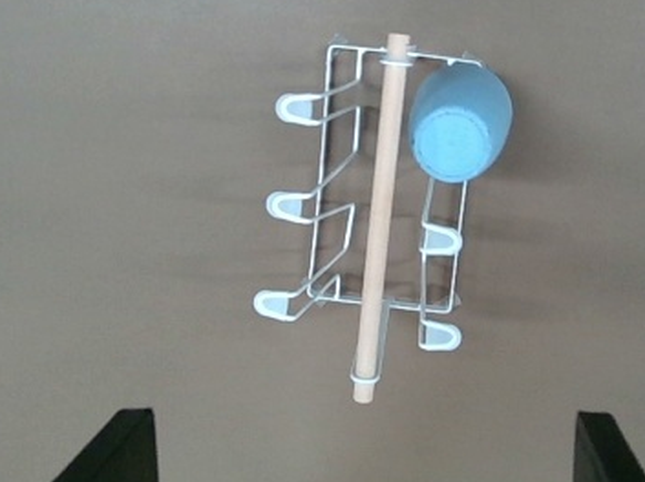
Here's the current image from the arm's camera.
Operator: camera to the cup at (463,123) distance pls
Round it.
Robot: 45 centimeters
Operator: need distance the cup at (463,123) to the surface at (360,272)
Round it.
Robot: 24 centimeters
Operator: What's the camera's distance to the surface at (441,409)? Round it.
Robot: 68 centimeters
